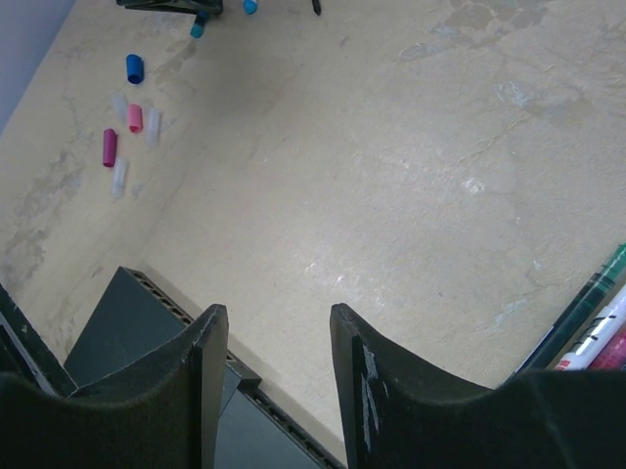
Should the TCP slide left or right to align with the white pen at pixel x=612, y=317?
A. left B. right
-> B
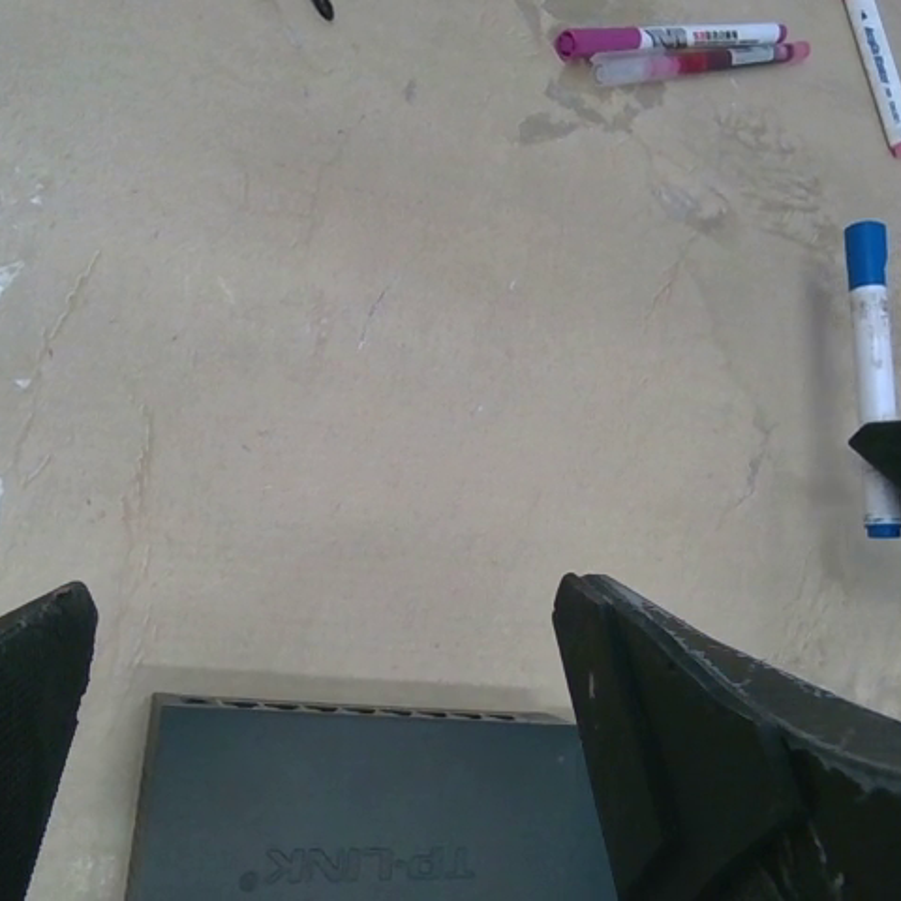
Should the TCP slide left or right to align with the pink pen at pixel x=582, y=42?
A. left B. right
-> B
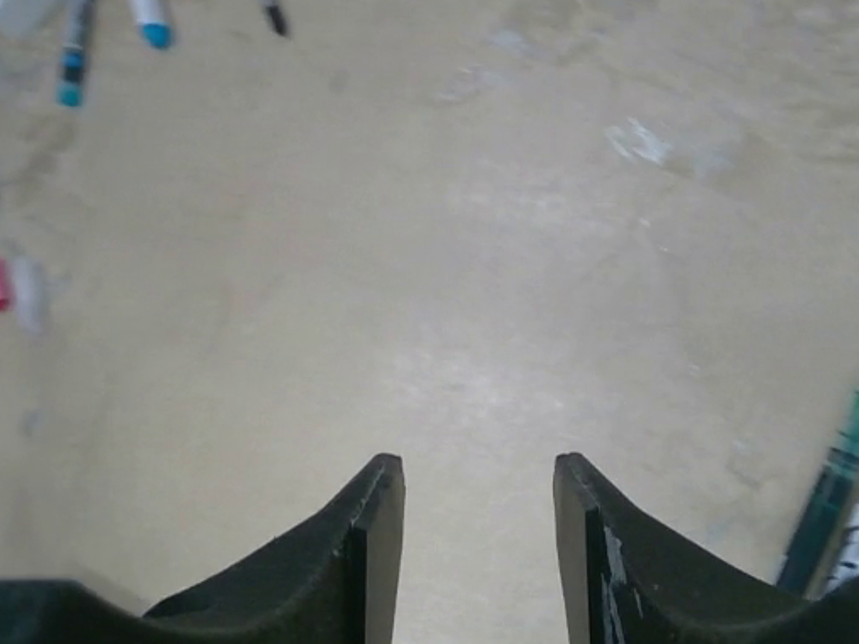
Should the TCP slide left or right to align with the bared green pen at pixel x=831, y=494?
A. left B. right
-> B
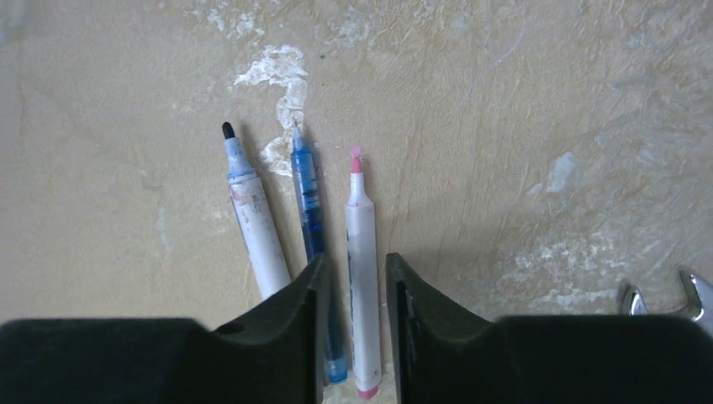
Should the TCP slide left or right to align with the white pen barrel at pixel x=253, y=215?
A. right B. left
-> B
